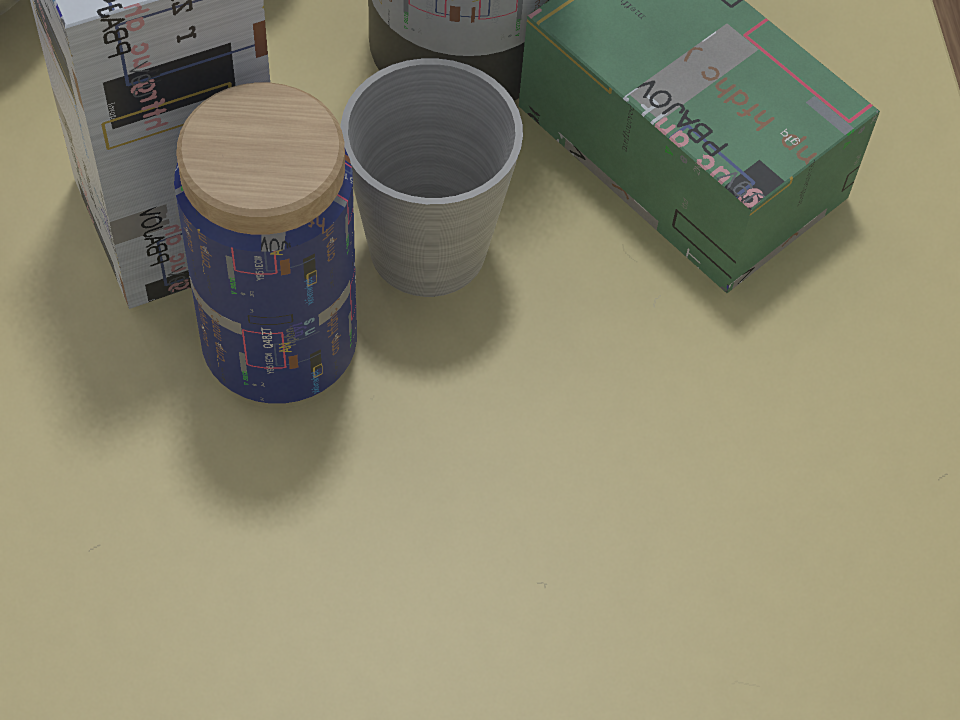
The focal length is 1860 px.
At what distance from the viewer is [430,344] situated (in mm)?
790

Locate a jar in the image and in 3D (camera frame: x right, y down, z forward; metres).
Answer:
[269, 240], at (-0.076, -0.043, 0.667)

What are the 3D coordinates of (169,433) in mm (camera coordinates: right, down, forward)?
(-127, 30, 763)

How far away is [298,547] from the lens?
740 mm

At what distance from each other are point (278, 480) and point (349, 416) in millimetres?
41

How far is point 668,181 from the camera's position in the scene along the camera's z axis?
2.595 ft

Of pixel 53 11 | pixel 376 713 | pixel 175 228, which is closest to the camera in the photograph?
pixel 53 11

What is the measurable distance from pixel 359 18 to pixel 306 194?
244mm

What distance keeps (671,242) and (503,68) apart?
0.357 feet

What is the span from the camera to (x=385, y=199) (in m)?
0.730

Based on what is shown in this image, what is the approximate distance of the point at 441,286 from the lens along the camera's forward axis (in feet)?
2.604

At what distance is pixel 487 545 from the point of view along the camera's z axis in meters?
0.744

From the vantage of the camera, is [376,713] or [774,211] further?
[774,211]

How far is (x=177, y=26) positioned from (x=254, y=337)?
0.127 meters

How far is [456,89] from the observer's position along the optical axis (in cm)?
76.7

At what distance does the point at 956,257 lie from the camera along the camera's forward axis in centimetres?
82.4

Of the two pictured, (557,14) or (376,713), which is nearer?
(376,713)

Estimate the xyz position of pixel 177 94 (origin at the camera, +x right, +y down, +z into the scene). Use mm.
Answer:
(-112, -98, 689)
